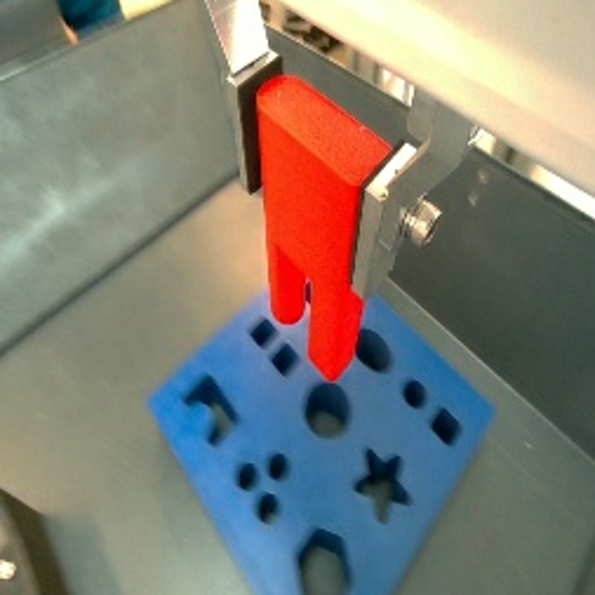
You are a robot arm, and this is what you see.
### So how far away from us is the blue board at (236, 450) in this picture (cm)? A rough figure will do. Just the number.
32

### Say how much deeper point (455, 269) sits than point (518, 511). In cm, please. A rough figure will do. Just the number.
7

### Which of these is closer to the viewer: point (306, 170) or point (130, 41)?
point (306, 170)

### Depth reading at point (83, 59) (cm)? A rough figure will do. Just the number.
44

